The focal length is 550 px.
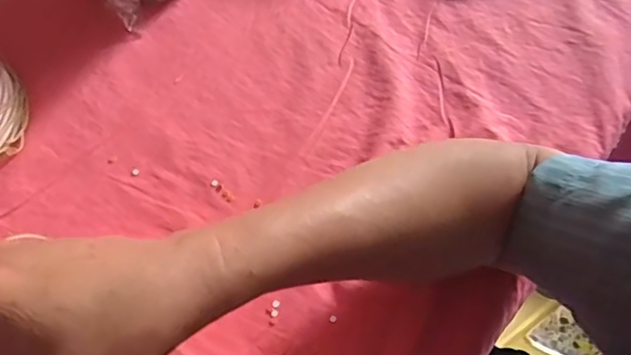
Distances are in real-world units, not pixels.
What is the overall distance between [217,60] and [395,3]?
0.629 ft

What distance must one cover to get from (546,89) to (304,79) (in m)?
0.228

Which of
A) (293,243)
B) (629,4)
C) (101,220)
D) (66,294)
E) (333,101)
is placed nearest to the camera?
(66,294)

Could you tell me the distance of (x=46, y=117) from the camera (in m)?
0.523

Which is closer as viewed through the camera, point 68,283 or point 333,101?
point 68,283

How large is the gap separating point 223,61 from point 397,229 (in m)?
0.298

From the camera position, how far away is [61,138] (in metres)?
0.512

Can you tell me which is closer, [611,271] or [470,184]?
[611,271]

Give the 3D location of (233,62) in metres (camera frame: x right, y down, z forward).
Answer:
(-0.079, -0.111, 0.546)

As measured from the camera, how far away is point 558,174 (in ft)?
1.145

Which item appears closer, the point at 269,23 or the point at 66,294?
the point at 66,294

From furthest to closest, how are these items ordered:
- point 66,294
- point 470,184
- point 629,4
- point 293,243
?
point 629,4
point 470,184
point 293,243
point 66,294

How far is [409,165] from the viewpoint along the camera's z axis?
35.1 centimetres

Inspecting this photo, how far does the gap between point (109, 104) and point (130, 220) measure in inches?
5.06

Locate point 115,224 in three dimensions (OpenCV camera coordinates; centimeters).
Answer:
(-16.9, 4.0, 47.0)

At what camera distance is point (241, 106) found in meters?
0.526

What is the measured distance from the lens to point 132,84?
1.785 ft

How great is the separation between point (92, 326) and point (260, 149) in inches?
11.46

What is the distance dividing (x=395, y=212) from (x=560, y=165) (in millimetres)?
119

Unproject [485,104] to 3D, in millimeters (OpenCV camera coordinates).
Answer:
(157, -67, 513)

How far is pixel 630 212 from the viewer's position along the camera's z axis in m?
0.303

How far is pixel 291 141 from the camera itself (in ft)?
1.638

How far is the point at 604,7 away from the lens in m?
0.571
